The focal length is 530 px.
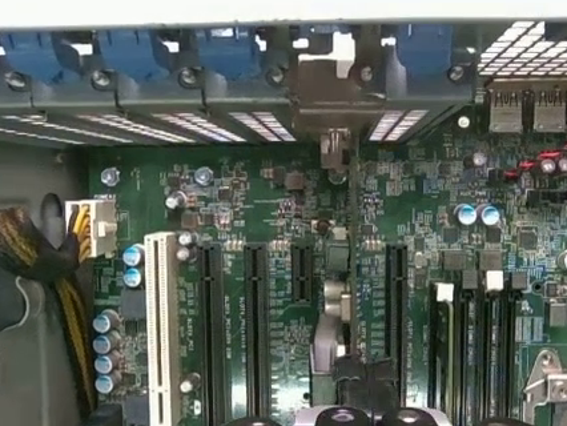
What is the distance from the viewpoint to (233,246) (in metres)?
0.24

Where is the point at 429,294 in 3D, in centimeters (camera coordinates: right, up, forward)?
(6.4, -3.6, 22.6)

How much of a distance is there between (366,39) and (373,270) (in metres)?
0.13

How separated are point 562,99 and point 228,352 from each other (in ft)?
0.58

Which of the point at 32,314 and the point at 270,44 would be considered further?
the point at 32,314

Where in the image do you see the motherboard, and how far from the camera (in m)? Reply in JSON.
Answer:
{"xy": [309, 229], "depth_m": 0.232}

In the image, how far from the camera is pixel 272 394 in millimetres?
236

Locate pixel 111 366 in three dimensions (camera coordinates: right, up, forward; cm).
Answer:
(-7.6, -6.8, 23.9)

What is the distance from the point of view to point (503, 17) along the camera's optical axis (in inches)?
3.00

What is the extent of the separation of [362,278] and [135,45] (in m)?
0.15

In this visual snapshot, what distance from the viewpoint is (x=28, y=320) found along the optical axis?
0.21 m

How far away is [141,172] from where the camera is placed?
240 mm

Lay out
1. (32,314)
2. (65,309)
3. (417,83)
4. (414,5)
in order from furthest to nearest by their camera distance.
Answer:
(65,309)
(32,314)
(417,83)
(414,5)

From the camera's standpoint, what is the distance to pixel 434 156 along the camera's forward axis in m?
0.22

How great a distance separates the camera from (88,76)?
0.12m

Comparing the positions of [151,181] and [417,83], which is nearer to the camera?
[417,83]

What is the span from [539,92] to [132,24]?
17.3 centimetres

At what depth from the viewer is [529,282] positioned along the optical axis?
0.725 ft
